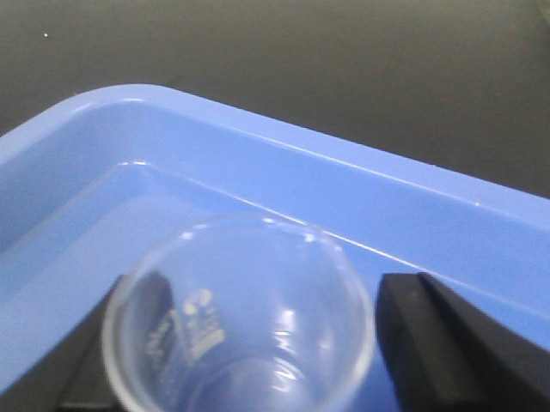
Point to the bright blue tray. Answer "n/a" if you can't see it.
(x=361, y=184)
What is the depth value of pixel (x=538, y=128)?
24.2 centimetres
